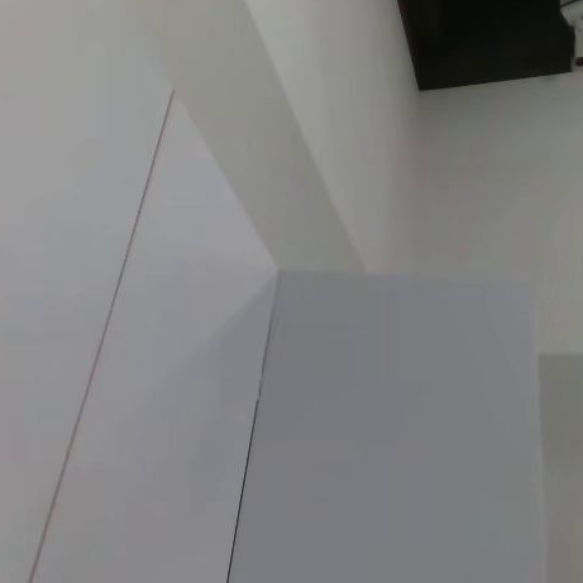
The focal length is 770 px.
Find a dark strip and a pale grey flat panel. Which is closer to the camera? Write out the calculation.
Dark strip: at (515, 27), depth ≈ 249.9 cm
Pale grey flat panel: at (401, 430), depth ≈ 104.4 cm
Compare the depths: 104.4 < 249.9
Closer to the camera: pale grey flat panel
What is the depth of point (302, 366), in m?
1.130
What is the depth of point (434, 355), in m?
1.093
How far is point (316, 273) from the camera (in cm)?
121.3
